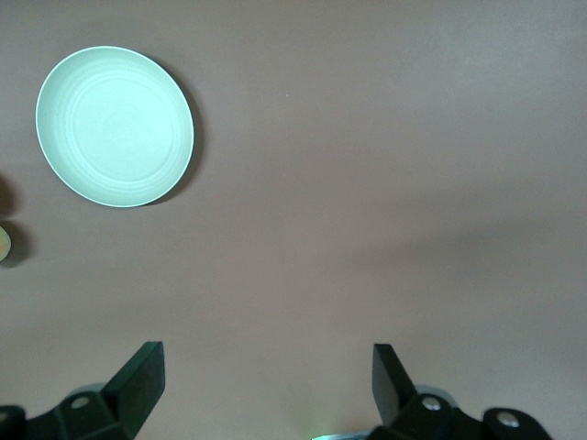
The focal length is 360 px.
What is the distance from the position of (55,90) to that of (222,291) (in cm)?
38.9

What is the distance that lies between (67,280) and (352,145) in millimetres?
518

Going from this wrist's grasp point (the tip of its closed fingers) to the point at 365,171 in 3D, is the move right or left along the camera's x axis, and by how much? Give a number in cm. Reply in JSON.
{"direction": "right", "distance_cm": 12.0}

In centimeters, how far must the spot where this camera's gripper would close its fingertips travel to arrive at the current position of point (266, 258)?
42.4

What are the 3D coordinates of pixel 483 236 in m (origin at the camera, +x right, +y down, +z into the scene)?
(0.311, 0.026, 0.585)

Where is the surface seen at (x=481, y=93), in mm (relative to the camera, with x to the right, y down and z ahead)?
(281, -194, 532)

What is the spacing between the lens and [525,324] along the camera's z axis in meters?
0.624

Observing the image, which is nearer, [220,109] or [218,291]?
[220,109]

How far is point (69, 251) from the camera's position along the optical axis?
577 millimetres

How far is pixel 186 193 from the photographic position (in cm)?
55.9

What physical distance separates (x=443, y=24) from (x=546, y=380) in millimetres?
649

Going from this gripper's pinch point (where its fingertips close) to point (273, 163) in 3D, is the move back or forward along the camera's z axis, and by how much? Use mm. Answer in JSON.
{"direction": "forward", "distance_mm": 387}

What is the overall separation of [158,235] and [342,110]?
1.153 feet

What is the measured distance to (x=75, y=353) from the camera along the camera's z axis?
2.035 ft

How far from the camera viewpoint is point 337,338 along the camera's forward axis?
62.3 cm

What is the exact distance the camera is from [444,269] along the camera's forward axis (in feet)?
1.957

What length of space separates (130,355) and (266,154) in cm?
42.7

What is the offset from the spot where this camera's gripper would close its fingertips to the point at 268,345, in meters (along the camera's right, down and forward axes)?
(-0.038, 0.158, 0.460)

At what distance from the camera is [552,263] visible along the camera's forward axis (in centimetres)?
59.8

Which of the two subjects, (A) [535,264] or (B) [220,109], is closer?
(B) [220,109]

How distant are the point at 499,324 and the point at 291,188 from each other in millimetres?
440

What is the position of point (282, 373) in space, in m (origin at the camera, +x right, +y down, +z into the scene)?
(-0.025, 0.274, 0.638)

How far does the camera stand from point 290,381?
0.642 metres

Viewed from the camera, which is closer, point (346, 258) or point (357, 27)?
point (357, 27)

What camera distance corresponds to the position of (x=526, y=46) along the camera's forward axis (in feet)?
1.700
